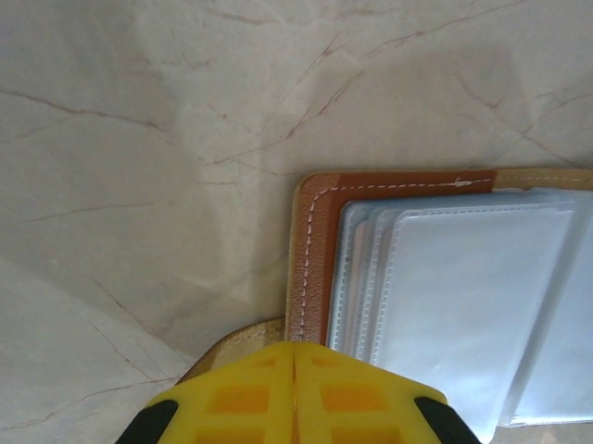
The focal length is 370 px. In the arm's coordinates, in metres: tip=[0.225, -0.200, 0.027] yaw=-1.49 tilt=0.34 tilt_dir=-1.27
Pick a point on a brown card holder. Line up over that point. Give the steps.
Brown card holder: at (321, 193)
Going straight down, the gripper lands at: (282, 336)
Offset right in the picture ≈ 0.009 m
Offset up in the picture ≈ 0.042 m
Picture right, in the arm's axes = (cos(yaw), sin(yaw)) = (cos(-1.49), sin(-1.49)) = (0.081, -0.997)
Picture up, in the arm's axes = (-sin(yaw), cos(yaw)) = (0.997, 0.081)
Move = offset right × picture right + offset up × picture up = 0.009 × (0.081, -0.997) + 0.042 × (0.997, 0.081) = (0.043, -0.006) m
Target = tip + move = (0.225, -0.200) + (0.043, -0.006) = (0.268, -0.206) m
Distance to move = √(0.043² + (-0.006)²) = 0.043 m
Lined up to begin with (within 0.02 m)? 0.043 ≥ 0.02, so no
